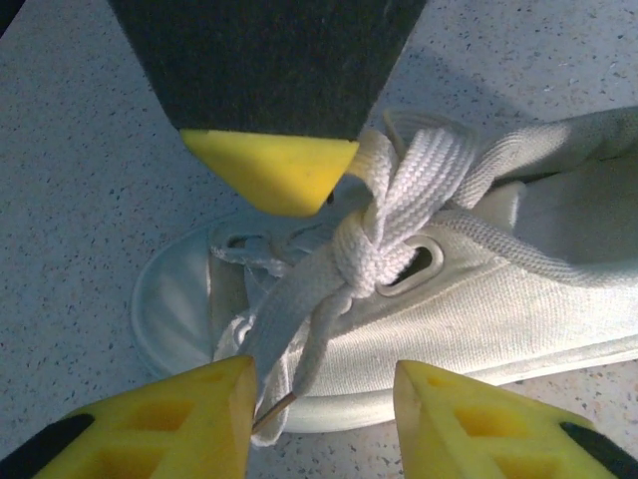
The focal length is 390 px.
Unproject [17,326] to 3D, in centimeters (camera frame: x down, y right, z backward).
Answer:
(5.7, -19.5, -24.9)

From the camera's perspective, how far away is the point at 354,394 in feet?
0.453

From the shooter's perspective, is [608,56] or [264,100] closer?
[264,100]

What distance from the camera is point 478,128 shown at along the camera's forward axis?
0.687 feet

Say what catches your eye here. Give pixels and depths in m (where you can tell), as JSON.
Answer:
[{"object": "laces", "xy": [374, 244]}, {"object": "eyelet", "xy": [414, 267], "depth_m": 0.111}]

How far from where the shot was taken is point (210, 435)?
0.062m

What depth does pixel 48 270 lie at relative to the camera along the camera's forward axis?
0.260 m

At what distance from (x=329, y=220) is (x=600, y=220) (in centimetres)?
10.2

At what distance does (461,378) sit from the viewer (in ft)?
0.259

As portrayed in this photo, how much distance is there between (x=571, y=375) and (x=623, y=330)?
2.13 inches

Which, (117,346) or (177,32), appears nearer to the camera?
(177,32)

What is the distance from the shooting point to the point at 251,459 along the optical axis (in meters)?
0.177

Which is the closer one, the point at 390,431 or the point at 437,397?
the point at 437,397

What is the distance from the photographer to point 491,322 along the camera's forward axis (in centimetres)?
10.9

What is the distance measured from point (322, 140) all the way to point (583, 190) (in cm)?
12.4

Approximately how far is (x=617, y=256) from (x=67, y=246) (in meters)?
0.307

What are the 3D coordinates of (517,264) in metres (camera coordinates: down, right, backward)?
(0.006, 0.049, -0.095)

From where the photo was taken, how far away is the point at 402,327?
0.120 m
